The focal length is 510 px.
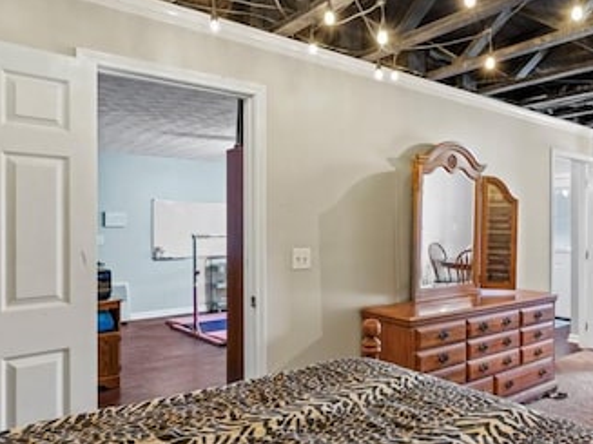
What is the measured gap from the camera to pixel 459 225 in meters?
3.73

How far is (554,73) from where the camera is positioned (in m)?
3.40

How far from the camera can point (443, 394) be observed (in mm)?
1540

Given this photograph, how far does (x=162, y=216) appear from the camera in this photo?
7.97 m

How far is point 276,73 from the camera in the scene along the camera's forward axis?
301 cm

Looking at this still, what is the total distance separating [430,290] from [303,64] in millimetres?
1730

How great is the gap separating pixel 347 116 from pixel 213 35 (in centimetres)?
92

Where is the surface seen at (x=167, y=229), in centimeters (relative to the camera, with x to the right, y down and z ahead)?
(-181, 12, 801)

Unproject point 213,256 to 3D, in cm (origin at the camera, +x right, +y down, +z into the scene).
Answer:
(-119, 53, 811)

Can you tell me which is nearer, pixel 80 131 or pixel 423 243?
pixel 80 131

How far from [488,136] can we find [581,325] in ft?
7.95

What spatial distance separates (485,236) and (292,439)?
3006 mm

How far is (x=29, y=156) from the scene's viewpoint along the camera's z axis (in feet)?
7.53

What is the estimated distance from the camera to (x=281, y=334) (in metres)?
2.99

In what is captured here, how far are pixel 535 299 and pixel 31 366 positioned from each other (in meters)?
3.08

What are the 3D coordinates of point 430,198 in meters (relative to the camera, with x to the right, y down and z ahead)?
(0.98, -0.17, 3.58)

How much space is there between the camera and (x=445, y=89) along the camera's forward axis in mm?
3735

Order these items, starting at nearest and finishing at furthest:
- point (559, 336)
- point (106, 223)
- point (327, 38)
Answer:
1. point (327, 38)
2. point (559, 336)
3. point (106, 223)

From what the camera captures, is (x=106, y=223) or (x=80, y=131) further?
(x=106, y=223)

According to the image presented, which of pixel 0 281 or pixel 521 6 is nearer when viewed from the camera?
pixel 0 281

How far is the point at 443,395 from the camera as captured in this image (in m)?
1.52

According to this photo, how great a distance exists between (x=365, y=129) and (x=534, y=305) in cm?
180

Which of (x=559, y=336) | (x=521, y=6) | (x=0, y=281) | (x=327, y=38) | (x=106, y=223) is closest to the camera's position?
(x=0, y=281)
